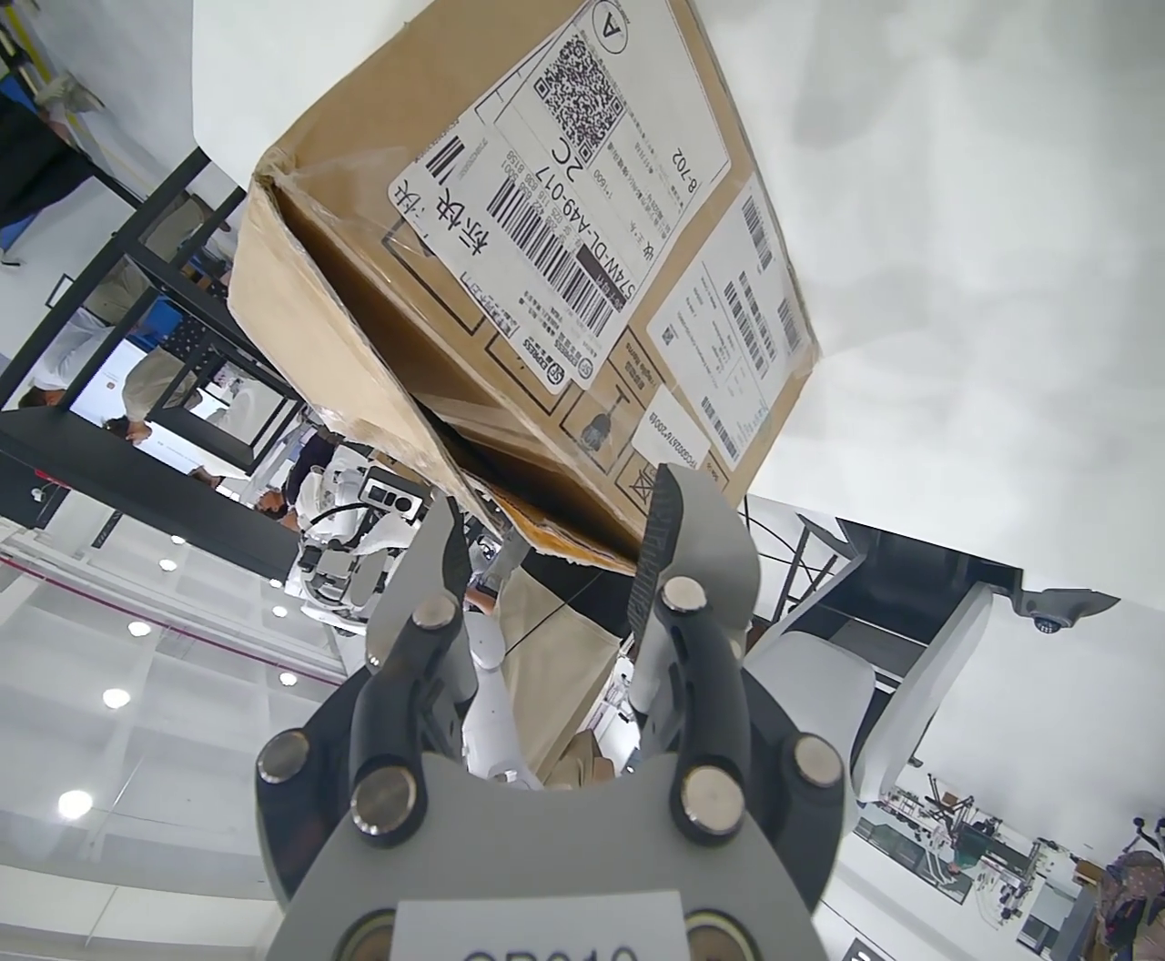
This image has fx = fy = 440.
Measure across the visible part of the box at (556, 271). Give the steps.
True size ≈ 22.9 cm
Opposite edges: (372, 56), (745, 491)
Size in the image = √((745 − 372)² + (491 − 56)²) = 573 px
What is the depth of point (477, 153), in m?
0.116
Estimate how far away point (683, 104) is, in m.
0.155
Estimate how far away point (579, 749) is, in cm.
94.5
